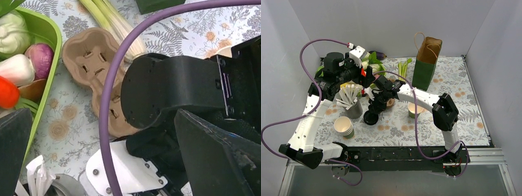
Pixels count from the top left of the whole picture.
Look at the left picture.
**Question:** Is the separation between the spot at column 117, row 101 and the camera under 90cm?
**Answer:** yes

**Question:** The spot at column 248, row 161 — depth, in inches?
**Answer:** 3.2

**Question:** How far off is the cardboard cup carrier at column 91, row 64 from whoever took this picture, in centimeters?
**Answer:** 47.7

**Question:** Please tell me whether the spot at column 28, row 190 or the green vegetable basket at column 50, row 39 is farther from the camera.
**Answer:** green vegetable basket at column 50, row 39

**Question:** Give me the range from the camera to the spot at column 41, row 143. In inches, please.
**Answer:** 18.8

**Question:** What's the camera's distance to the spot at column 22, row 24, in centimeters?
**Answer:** 43.6

